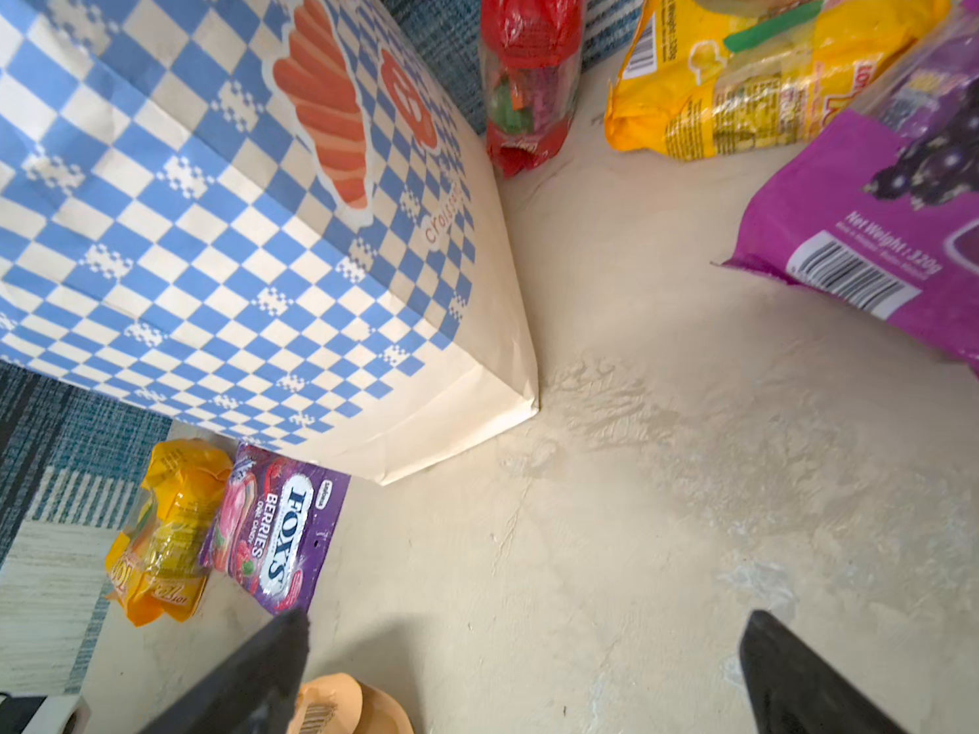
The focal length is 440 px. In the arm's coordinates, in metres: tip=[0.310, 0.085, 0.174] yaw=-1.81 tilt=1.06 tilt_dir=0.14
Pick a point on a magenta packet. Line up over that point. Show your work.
Magenta packet: at (966, 208)
Where the gripper would land: (702, 636)
Gap right in the picture: about 0.136 m
Gap up in the picture: about 0.135 m
Picture right, in the arm's axes = (cos(yaw), sin(yaw)) = (cos(-1.81), sin(-1.81)) = (-0.237, -0.972)
Picture up, in the arm's axes = (-sin(yaw), cos(yaw)) = (0.972, -0.237)
Move = gap right * picture right + gap up * picture up = 0.136 * (-0.237, -0.972) + 0.135 * (0.972, -0.237) = (0.099, -0.164) m
Goal = tip + move = (0.310, 0.085) + (0.099, -0.164) = (0.409, -0.079) m
Length of the move = sqrt(0.099^2 + (-0.164)^2) = 0.192 m
Lined up already (within 0.02 m)? 0.192 >= 0.02, so no
